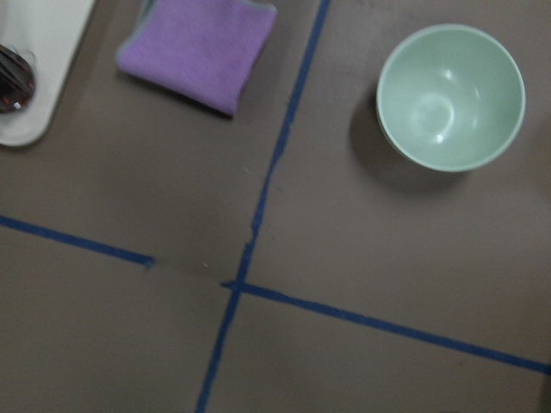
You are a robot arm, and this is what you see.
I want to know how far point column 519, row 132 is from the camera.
About 41.5 centimeters from the camera.

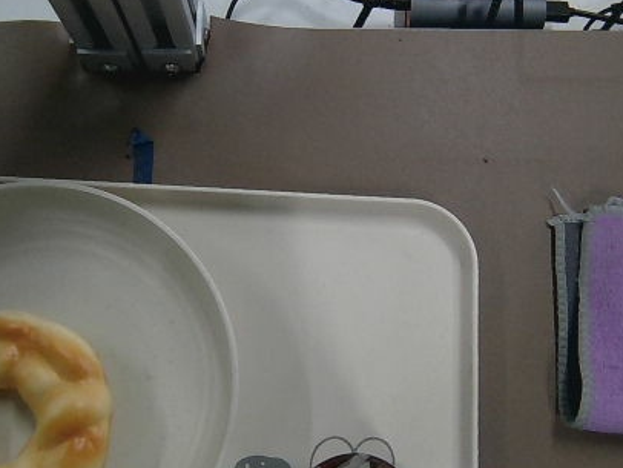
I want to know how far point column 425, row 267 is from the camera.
About 37.1 centimeters from the camera.

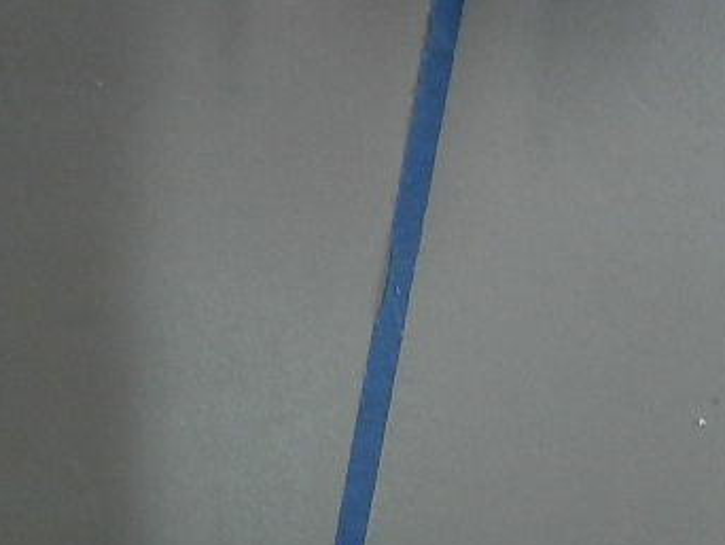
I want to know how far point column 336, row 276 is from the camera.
About 32.0 centimeters from the camera.

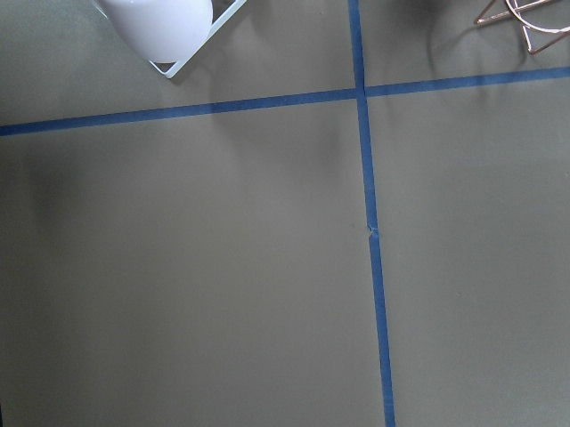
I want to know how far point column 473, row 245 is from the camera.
About 40.0 centimeters from the camera.

